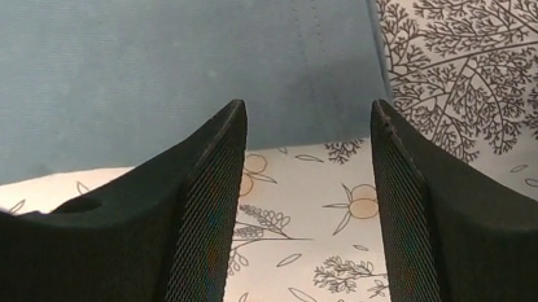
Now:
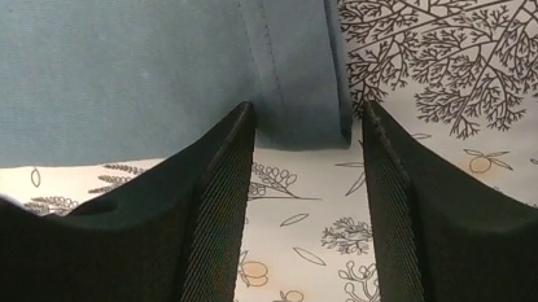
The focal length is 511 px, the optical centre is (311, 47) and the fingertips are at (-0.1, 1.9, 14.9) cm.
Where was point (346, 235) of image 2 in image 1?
[335, 273]
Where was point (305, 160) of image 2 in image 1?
[297, 201]
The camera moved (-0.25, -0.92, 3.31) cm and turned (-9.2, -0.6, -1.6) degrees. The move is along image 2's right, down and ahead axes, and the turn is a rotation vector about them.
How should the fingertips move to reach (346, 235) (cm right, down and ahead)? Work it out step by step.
In image 1: (335, 273)
Lens distortion: small
With the camera's turn undone = (335, 273) rotated by (9.2, 0.6, 1.6) degrees = (334, 181)
Parallax in y = 181 − 235 = -54 px
Pixels from centre = 181 − 47 = 134 px
Depth = (focal length × move down − pixels from centre × move ahead) / parallax = (511 × (-0.92) − 134 × 3.31) / (-54) = (-470.12 − 443.54) / (-54) = -913.66 / (-54) = 16.9 cm
Right of the camera = (x − centre x) × depth / focal length = (346 − 311) × 16.9 / 511 = 1.2 cm
Down from the camera = (y − centre y) × depth / focal length = (235 − 47) × 16.9 / 511 = 6.2 cm
Offset = (right, down, depth) − fingertips = (1.2, 6.2, 16.9) − (-0.1, 1.9, 14.9) = (1.3, 4.3, 2.0) cm
Is that point where the fingertips would close? no
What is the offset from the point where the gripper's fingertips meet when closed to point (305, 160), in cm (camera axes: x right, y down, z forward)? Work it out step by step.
In image 1: (297, 201)
Lens distortion: small
With the camera's turn undone = (297, 201) rotated by (9.2, 0.6, 1.6) degrees = (300, 115)
Parallax in y = 115 − 160 = -45 px
Pixels from centre = 115 − 47 = 68 px
Depth = (focal length × move down − pixels from centre × move ahead) / parallax = (511 × (-0.92) − 68 × 3.31) / (-45) = (-470.12 − 225.08) / (-45) = -695.2 / (-45) = 15.4 cm
Right of the camera = (x − centre x) × depth / focal length = (305 − 311) × 15.4 / 511 = -0.2 cm
Down from the camera = (y − centre y) × depth / focal length = (160 − 47) × 15.4 / 511 = 3.4 cm
Offset = (right, down, depth) − fingertips = (-0.2, 3.4, 15.4) − (-0.1, 1.9, 14.9) = (-0.1, 1.5, 0.5) cm
Is that point where the fingertips would close? maybe
